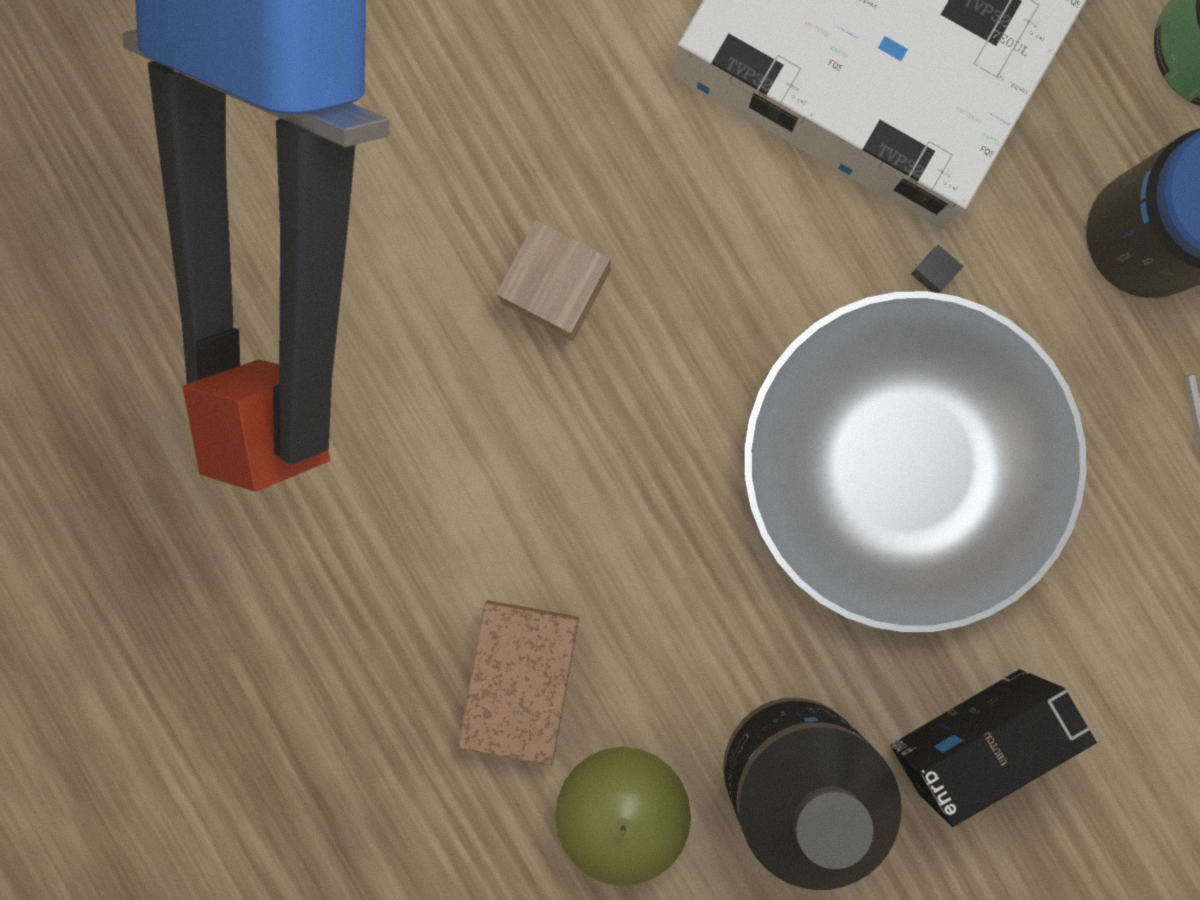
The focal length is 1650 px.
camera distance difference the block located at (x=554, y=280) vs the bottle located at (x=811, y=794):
4in.
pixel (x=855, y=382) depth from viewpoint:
32in.
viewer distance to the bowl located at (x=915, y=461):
32in.
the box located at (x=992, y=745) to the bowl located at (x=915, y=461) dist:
6in.
